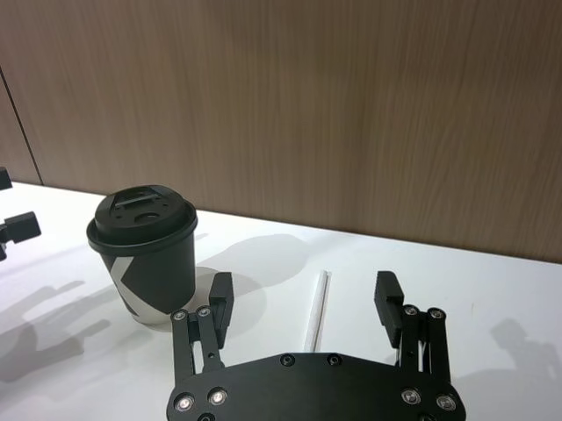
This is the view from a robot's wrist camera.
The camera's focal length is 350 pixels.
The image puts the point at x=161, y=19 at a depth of 0.389 m.
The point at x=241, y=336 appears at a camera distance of 0.297 m.
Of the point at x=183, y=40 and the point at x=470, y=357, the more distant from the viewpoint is the point at x=183, y=40.
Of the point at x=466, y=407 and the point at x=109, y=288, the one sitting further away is the point at x=109, y=288.
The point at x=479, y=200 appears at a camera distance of 0.372 m.
